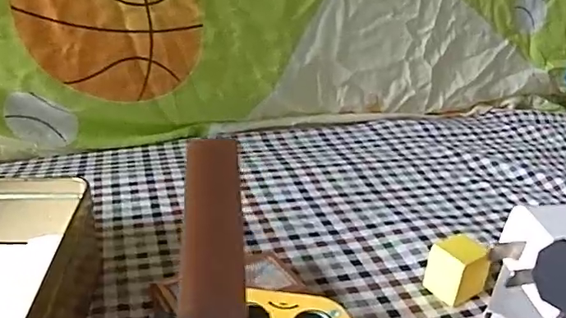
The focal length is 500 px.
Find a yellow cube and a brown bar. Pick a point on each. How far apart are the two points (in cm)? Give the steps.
Yellow cube: pixel (458, 260), depth ≈ 24.0 cm
Brown bar: pixel (212, 297), depth ≈ 11.9 cm
Offset in the image plane ≈ 13.1 cm
Depth offset = 24.0 - 11.9 = 12.1 cm
Distance = √(offset in the image plane² + depth offset²) = √(13.1² + 12.1²) = 17.8 cm
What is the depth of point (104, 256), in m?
0.306
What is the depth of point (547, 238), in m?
0.125
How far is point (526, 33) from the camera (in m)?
0.493
